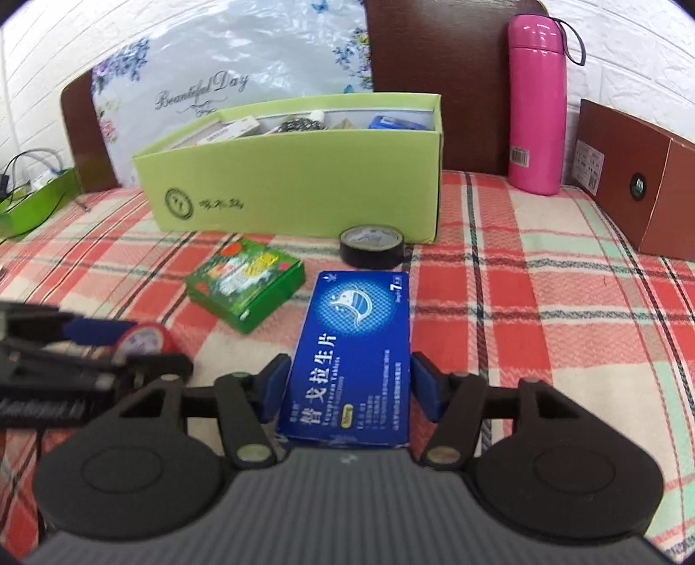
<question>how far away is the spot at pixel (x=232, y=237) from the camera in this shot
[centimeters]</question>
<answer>27.5cm, roughly.</answer>
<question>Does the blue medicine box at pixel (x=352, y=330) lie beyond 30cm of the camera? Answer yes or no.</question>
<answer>no</answer>
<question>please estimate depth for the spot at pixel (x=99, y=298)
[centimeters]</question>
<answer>Around 22.6cm.</answer>
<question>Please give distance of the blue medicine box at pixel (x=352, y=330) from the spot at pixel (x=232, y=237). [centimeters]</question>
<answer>I get 18.2cm.</answer>
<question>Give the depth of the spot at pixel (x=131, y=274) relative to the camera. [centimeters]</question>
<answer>Roughly 24.7cm from the viewpoint.</answer>
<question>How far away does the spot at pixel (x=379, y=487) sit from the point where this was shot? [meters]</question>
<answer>The depth is 0.048m.</answer>
